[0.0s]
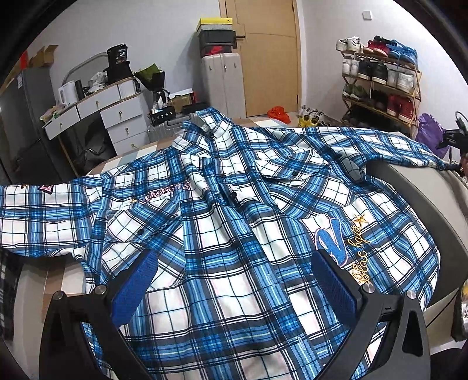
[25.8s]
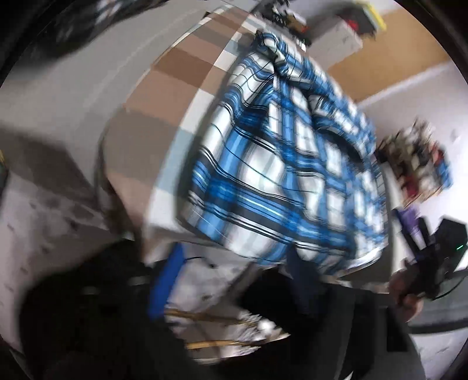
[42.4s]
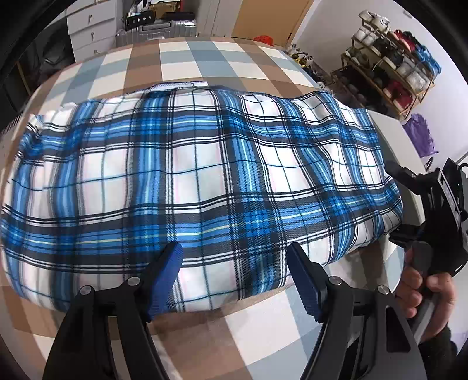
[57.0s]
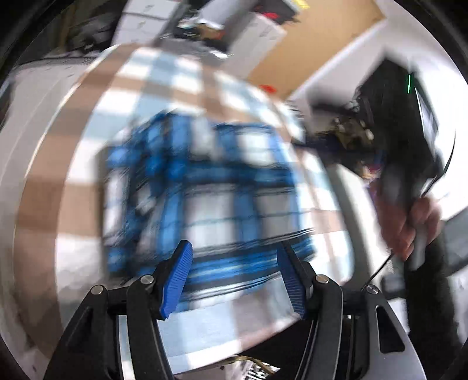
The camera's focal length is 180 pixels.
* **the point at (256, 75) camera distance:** 161.6 cm
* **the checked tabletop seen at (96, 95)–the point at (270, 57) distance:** 186.5 cm
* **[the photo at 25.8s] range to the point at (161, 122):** 13.5 cm
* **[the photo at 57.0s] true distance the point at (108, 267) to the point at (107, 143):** 16.3 cm
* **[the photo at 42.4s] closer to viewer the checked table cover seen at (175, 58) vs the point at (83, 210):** the point at (83, 210)
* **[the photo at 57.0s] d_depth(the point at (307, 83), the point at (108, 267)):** 159.5 cm
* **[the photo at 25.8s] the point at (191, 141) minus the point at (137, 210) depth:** 3.0 cm
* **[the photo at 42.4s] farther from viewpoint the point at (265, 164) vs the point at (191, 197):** the point at (265, 164)
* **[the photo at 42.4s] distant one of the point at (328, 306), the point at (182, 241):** the point at (182, 241)
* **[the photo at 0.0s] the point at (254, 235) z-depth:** 21.5 cm
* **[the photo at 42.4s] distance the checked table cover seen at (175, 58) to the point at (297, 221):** 30.7 cm
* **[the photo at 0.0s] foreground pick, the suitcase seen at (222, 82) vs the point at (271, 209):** the point at (271, 209)
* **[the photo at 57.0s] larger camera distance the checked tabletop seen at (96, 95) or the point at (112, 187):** the checked tabletop seen at (96, 95)
